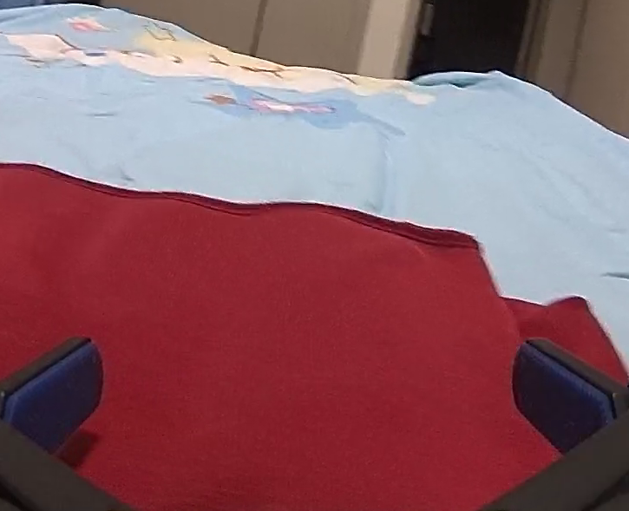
From this vantage point, how far off is the spot at pixel <226, 39>? Use cm. ~281.2 centimeters
Tell me the distance from the viewpoint to the spot at pixel <370, 9>. Use cm. ~270.8 centimeters
distance from camera to the spot at pixel <325, 101>? Use cm. ~95.2 centimeters
Quick sanity check: the spot at pixel <329, 180> more than 110 centimeters out from the camera? Return a boolean. False
Can you tell if the spot at pixel <330, 435> is more than 28 centimeters away from the camera? Return a boolean. False
